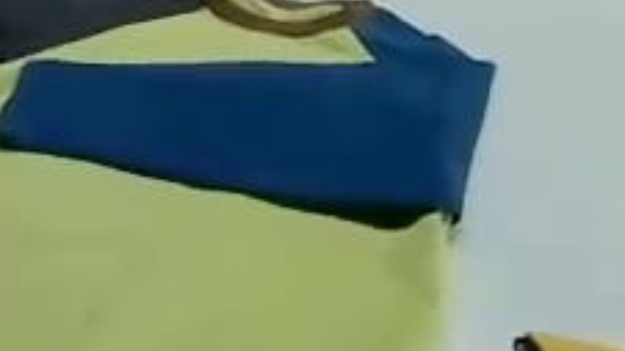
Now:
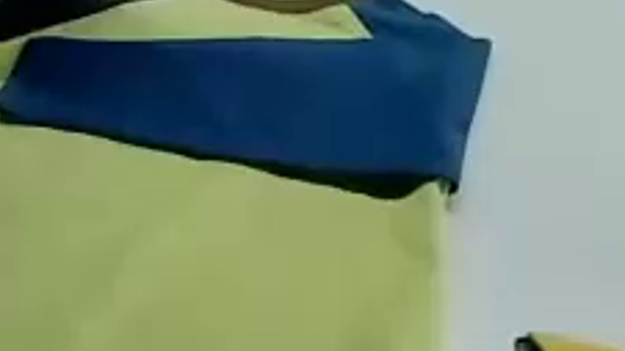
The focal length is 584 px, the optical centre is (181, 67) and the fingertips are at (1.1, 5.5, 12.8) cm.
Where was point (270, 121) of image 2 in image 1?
[270, 149]
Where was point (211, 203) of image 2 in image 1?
[210, 233]
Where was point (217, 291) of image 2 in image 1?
[214, 325]
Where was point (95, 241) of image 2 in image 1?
[92, 272]
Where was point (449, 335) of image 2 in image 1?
out of view
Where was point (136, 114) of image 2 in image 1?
[135, 141]
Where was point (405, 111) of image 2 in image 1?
[407, 139]
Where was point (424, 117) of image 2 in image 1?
[426, 145]
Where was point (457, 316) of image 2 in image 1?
out of view
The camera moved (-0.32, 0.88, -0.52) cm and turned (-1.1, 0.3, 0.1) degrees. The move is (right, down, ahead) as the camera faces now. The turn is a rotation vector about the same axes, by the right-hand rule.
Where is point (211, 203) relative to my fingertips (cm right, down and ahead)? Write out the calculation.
Match in image 1: (210, 233)
Lens distortion: too large to triangulate
Depth by eye: about 29.4 cm
Right of the camera: about 1.5 cm
Down from the camera: about 7.0 cm
Offset = (right, down, depth) - fingertips = (1.5, 7.0, 29.4) - (1.1, 5.5, 12.8) = (0.4, 1.5, 16.6) cm
If I closed now, would that point be between the fingertips? no
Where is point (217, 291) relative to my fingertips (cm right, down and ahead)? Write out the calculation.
Match in image 1: (214, 325)
Lens distortion: too large to triangulate
Depth by eye: about 25.0 cm
Right of the camera: about 1.6 cm
Down from the camera: about 10.2 cm
Offset = (right, down, depth) - fingertips = (1.6, 10.2, 25.0) - (1.1, 5.5, 12.8) = (0.5, 4.7, 12.2) cm
If I closed now, would that point be between the fingertips? no
